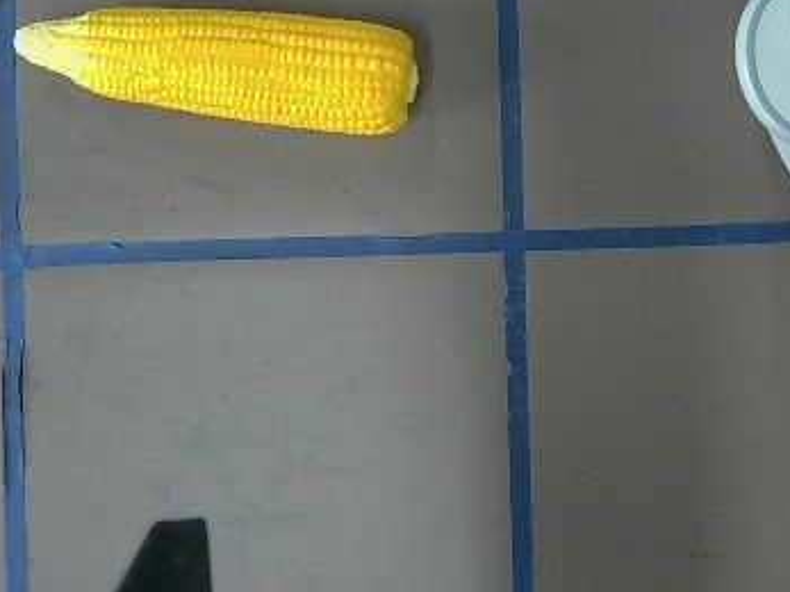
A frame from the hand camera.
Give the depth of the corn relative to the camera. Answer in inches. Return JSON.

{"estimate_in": 18.0}

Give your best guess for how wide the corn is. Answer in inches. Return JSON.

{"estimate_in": 1.8}

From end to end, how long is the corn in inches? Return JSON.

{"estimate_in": 7.2}

